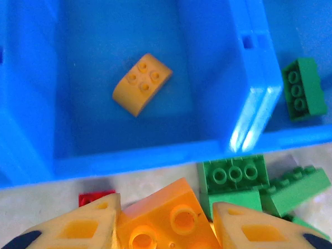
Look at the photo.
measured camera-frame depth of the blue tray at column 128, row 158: 164 mm.
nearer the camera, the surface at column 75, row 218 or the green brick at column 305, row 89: The surface at column 75, row 218.
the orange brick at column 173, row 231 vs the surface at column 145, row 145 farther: The surface at column 145, row 145.
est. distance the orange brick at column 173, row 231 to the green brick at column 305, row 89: 216 mm.
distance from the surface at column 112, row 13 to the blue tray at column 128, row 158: 179 mm.
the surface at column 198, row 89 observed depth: 220 mm.
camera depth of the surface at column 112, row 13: 251 mm.
